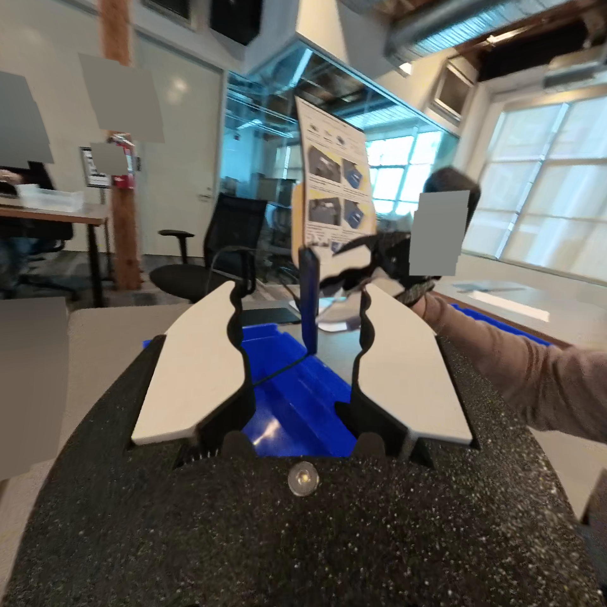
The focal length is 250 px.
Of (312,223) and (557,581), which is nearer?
(557,581)

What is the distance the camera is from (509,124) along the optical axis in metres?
3.686

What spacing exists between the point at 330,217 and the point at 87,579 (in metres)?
0.740

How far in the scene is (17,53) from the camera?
233.5cm

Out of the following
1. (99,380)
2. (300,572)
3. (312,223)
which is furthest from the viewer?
(312,223)

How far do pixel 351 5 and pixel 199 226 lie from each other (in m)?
2.903

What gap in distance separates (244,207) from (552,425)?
1852mm

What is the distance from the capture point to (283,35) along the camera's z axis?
8.079 ft

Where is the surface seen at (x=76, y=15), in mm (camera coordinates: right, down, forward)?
(-2158, -2735, 2422)

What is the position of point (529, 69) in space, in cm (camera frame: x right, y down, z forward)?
(278.1, -287.9, 313.6)

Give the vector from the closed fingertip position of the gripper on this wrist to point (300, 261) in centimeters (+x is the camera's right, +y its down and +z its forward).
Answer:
(-0.2, -2.5, 7.2)

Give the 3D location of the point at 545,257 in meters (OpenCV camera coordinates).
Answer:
(3.281, -0.619, 3.448)

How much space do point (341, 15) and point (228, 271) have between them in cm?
269.0

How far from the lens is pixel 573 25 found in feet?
9.172

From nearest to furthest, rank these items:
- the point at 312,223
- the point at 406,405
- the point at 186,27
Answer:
the point at 406,405 < the point at 312,223 < the point at 186,27

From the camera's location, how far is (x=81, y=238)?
308.0cm

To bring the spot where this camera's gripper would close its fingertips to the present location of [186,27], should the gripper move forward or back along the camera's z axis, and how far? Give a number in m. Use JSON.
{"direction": "forward", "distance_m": 2.668}

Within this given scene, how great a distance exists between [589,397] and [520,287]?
6.077ft

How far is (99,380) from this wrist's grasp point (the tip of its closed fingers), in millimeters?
430

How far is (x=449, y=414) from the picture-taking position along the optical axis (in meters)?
0.064

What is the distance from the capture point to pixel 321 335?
2.238 feet

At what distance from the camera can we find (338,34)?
2.437 metres

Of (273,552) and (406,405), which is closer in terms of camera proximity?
(273,552)

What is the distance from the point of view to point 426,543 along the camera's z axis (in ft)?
0.134

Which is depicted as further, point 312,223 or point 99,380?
point 312,223

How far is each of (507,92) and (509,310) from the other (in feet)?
14.675

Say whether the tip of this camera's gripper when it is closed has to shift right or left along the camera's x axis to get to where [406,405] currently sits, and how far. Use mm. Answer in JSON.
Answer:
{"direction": "right", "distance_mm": 28}
